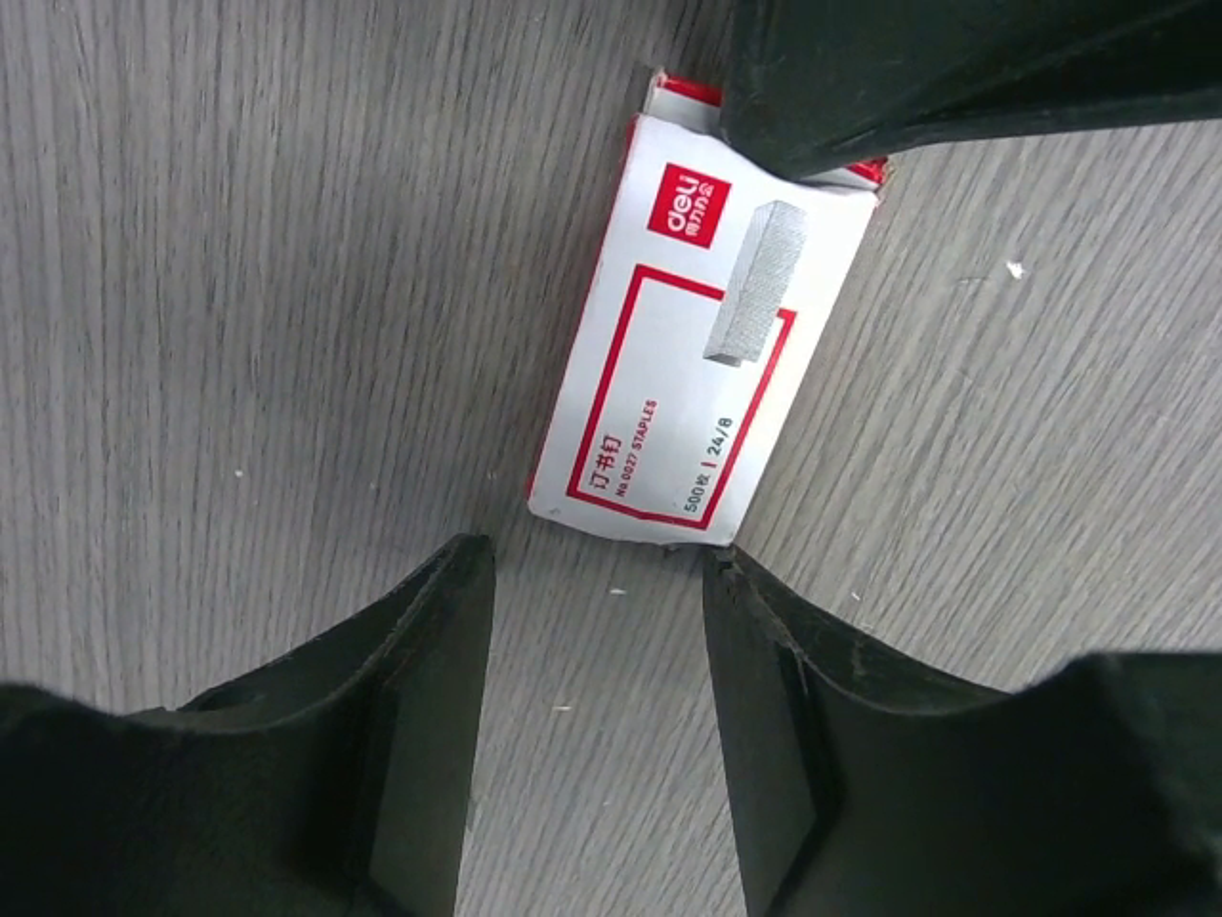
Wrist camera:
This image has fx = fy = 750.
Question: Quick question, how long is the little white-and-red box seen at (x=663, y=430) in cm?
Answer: ~7 centimeters

